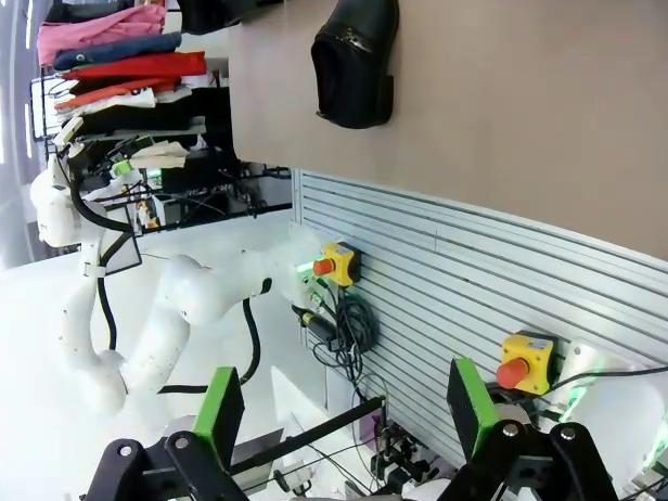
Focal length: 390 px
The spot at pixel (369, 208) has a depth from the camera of 84.0 centimetres.
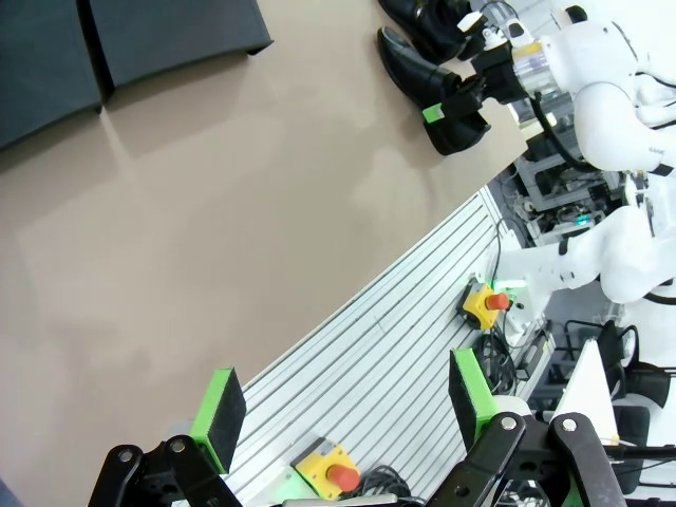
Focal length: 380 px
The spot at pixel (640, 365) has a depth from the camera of 206.4 centimetres.
